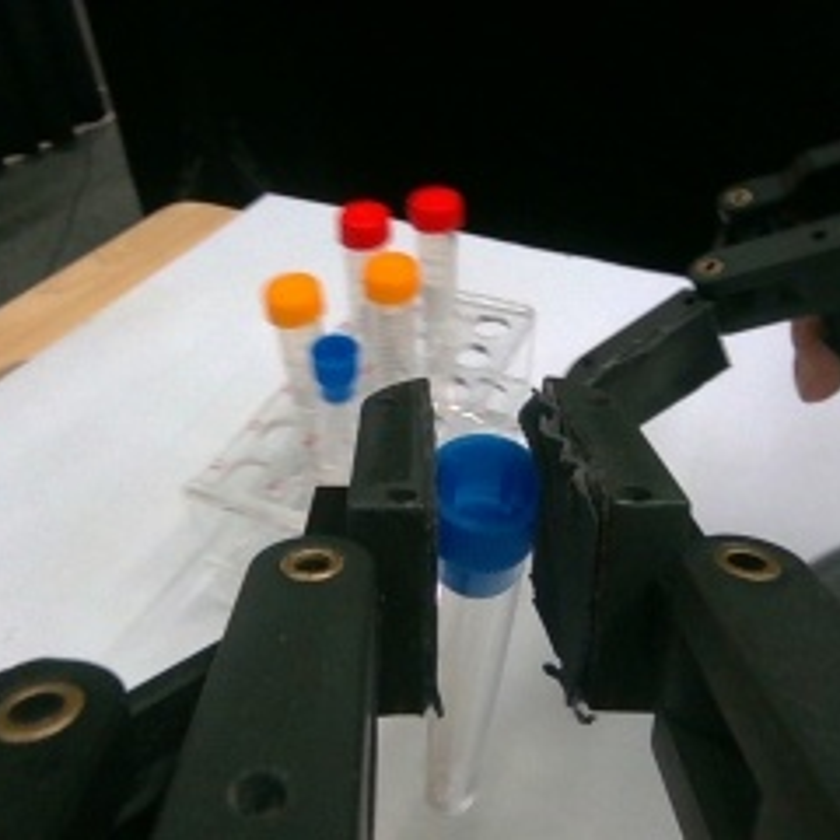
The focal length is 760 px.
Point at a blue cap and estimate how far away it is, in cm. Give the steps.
Location: (488, 470)
Opposite edges: (488, 435), (488, 596)
Apparent span = 596 - 435 = 161 px
Actual span: about 2.0 cm
Depth = focal length * actual span / apparent span = 760 * 2.0 / 161 = 9.4 cm
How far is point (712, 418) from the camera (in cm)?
39.1
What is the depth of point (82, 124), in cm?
237.1
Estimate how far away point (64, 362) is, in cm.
45.1
